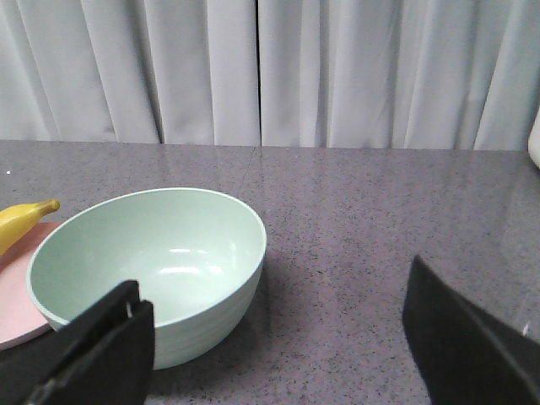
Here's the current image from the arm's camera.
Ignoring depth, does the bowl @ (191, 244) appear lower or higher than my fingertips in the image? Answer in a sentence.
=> The bowl @ (191, 244) is higher in the image.
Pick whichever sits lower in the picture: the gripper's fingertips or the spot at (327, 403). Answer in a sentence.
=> The spot at (327, 403) is lower in the picture.
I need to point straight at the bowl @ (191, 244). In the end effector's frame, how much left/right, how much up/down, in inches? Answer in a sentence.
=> The sideways and vertical offset from the gripper's axis to the bowl @ (191, 244) is 3.5 inches left and 5.6 inches down.
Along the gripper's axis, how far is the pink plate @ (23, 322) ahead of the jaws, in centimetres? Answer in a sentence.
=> Projected onto the approach axis, the distance from the fingertips to the pink plate @ (23, 322) comes to 24.0 centimetres.
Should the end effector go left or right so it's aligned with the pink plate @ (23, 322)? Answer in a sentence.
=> To grasp the pink plate @ (23, 322), the jaws have to slide left.
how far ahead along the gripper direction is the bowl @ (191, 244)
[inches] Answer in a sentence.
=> The fingertips would draw even with the bowl @ (191, 244) after a forward move of 12.1 inches.
